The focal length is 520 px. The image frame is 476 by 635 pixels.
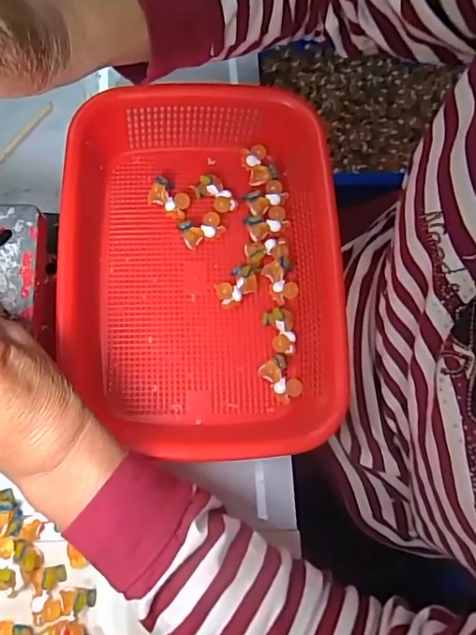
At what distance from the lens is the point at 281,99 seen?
1.201 ft

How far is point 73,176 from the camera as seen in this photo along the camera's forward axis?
1.178ft

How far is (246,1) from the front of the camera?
0.960ft

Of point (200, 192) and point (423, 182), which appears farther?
point (200, 192)

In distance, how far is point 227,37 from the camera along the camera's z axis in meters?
0.305

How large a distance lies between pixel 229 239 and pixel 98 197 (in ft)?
0.349

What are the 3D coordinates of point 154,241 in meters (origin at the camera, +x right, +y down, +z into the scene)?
(-0.065, -0.059, 0.392)

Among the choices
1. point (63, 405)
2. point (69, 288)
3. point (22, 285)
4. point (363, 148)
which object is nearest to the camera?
point (63, 405)

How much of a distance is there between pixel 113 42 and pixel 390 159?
81.1 centimetres

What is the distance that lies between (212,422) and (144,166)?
0.204 m

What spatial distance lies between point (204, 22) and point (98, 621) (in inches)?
15.51

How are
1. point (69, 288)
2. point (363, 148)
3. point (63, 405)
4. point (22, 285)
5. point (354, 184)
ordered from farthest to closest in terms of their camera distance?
1. point (363, 148)
2. point (354, 184)
3. point (69, 288)
4. point (22, 285)
5. point (63, 405)

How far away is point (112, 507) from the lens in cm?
25.3

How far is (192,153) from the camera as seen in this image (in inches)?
16.10

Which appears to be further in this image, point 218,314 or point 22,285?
point 218,314

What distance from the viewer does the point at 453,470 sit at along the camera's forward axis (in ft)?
0.866

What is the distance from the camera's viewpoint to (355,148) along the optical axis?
0.971 metres

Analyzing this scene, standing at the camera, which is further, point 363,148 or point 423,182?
point 363,148

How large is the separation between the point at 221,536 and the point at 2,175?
0.306 meters

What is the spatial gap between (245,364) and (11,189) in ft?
0.744

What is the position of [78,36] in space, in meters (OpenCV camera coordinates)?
(-0.077, -0.135, 0.236)

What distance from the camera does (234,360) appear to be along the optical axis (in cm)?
38.4

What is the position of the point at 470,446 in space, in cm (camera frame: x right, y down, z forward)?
(10.5, 5.8, 25.7)
